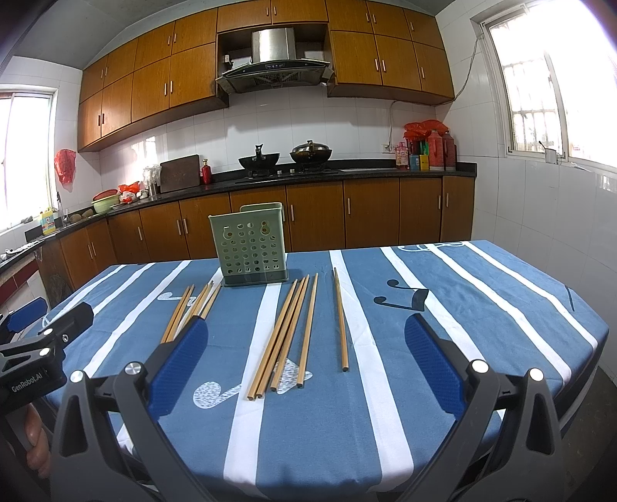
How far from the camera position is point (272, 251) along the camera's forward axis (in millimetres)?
431

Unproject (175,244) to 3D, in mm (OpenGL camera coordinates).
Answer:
(-968, 57, -1547)

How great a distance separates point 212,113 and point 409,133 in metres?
1.79

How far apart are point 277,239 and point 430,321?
0.945ft

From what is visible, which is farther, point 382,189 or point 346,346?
point 382,189

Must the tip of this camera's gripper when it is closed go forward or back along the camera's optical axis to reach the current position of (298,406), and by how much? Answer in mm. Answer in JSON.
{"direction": "forward", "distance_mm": 68}

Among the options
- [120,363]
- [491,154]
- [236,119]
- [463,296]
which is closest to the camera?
[120,363]

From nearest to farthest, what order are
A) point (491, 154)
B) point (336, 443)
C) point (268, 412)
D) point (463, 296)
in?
1. point (336, 443)
2. point (268, 412)
3. point (463, 296)
4. point (491, 154)

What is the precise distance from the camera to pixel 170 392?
0.07 meters

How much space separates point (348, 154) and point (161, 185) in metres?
1.74

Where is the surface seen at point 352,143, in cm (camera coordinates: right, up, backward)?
(40.2, 96.5, -193.3)

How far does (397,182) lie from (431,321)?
56.58 inches

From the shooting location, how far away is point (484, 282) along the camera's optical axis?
370 mm

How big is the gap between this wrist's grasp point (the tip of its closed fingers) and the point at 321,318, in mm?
216

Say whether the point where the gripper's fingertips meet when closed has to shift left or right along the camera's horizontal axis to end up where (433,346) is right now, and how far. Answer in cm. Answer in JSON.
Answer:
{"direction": "right", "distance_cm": 5.1}

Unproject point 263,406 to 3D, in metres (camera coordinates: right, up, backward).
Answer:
(-0.044, -0.153, -0.198)

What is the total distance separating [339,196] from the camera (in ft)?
5.04

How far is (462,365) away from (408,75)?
2153mm

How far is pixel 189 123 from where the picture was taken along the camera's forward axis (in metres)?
1.75

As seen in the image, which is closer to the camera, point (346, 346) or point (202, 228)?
point (346, 346)

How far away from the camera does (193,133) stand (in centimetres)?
178.8

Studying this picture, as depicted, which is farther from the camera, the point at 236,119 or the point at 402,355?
the point at 236,119

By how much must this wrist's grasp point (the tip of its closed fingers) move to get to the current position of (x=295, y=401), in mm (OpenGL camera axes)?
(-13, -113, -74)

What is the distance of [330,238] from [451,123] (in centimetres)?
160.7

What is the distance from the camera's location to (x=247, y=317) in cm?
34.5

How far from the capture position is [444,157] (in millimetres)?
1672

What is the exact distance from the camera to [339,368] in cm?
24.2
